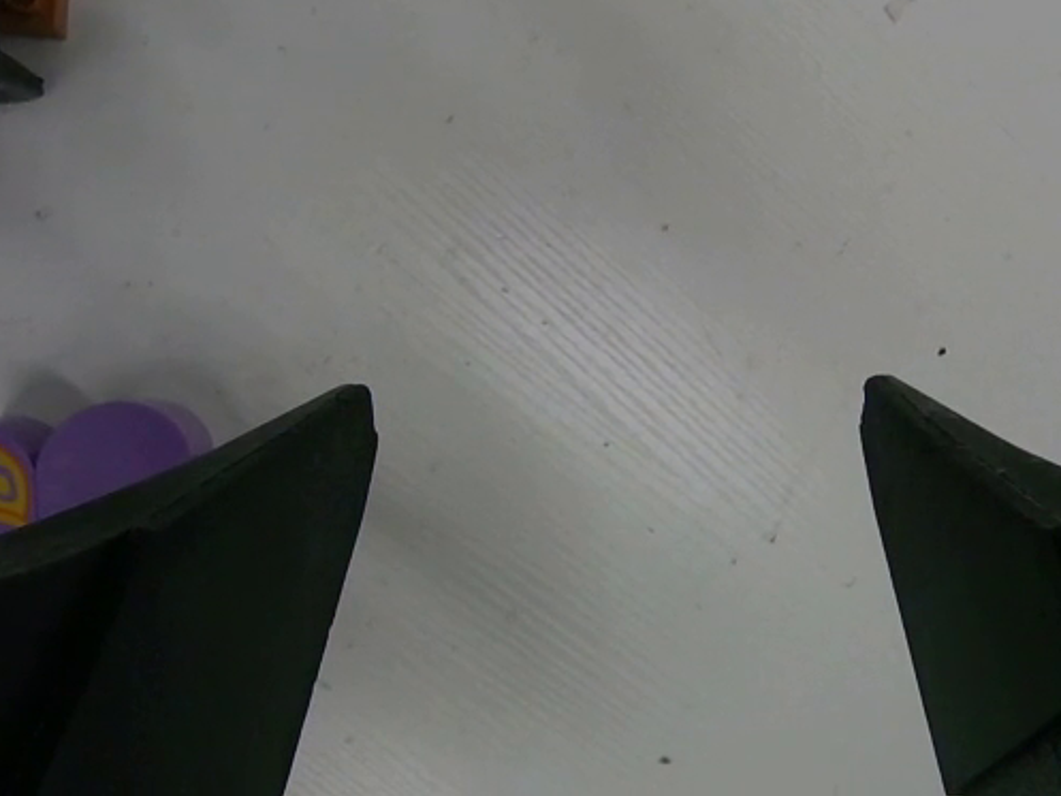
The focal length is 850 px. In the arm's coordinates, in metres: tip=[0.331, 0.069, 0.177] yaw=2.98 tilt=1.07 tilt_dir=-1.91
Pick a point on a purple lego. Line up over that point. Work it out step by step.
Purple lego: at (88, 449)
Spot straight below the gripper: (501, 417)
Error right in the picture ≈ -0.117 m
Error up in the picture ≈ -0.009 m
Picture right, in the arm's axes = (cos(yaw), sin(yaw)) = (cos(2.98), sin(2.98)) = (-0.987, 0.161)
Picture up, in the arm's axes = (-sin(yaw), cos(yaw)) = (-0.161, -0.987)
Move = error right * picture right + error up * picture up = -0.117 * (-0.987, 0.161) + (-0.009) * (-0.161, -0.987) = (0.117, -0.010) m
New position = tip + move = (0.331, 0.069) + (0.117, -0.010) = (0.448, 0.059) m
Distance to move = sqrt(0.117^2 + (-0.010)^2) = 0.117 m
Lined up to begin with (within 0.02 m)? 0.117 >= 0.02, so no
